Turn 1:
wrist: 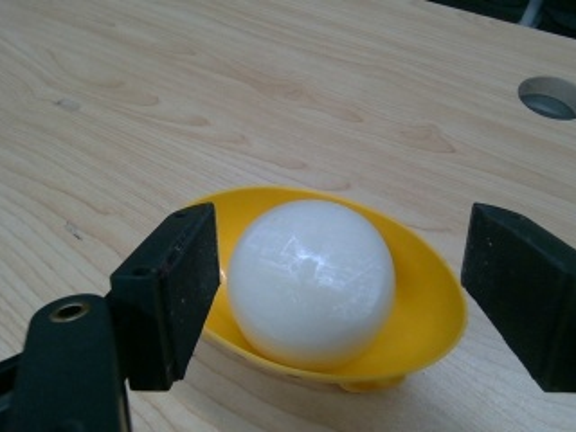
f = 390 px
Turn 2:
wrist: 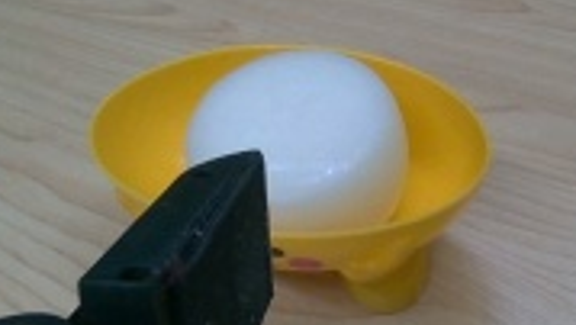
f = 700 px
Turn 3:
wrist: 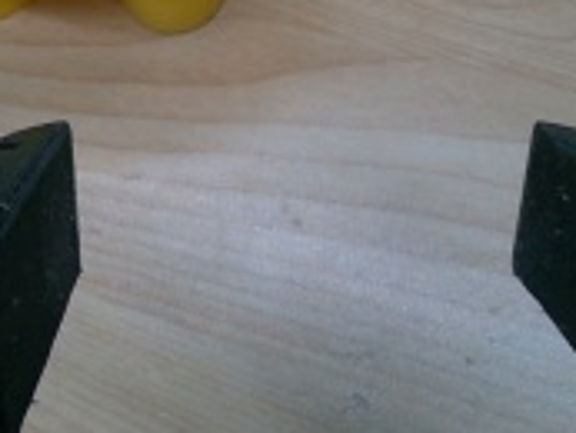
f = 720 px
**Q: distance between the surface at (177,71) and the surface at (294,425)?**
9.5 cm

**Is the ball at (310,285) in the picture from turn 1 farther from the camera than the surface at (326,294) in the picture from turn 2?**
No

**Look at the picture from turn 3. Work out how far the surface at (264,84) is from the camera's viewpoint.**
18.3 cm

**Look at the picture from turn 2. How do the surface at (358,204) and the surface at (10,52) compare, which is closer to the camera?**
The surface at (358,204)

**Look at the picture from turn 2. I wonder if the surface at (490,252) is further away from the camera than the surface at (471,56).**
No

